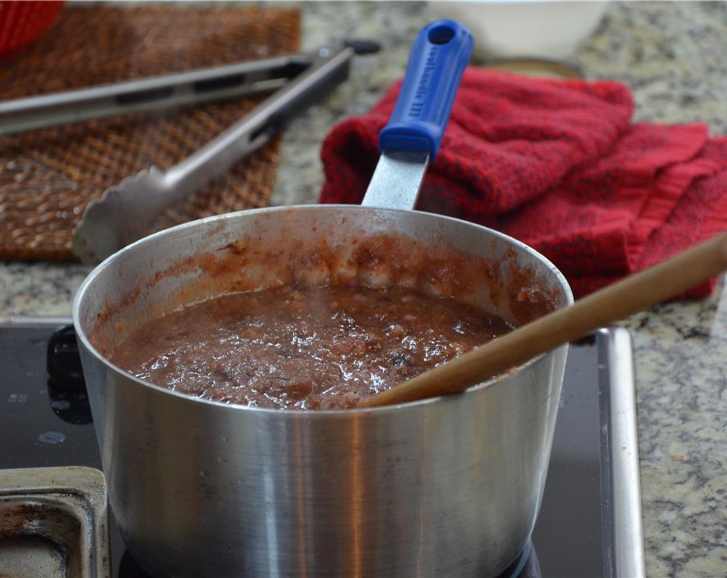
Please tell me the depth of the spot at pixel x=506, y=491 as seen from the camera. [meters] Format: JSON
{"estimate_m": 0.633}
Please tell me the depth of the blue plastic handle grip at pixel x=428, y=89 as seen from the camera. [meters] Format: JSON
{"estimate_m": 0.860}
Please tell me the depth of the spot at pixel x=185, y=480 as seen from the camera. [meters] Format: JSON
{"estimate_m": 0.612}
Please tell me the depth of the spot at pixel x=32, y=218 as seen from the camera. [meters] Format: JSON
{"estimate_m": 0.986}
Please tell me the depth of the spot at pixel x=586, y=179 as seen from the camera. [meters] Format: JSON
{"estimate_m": 0.995}
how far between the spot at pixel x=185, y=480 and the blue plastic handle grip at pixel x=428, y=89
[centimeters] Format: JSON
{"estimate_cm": 32.2}
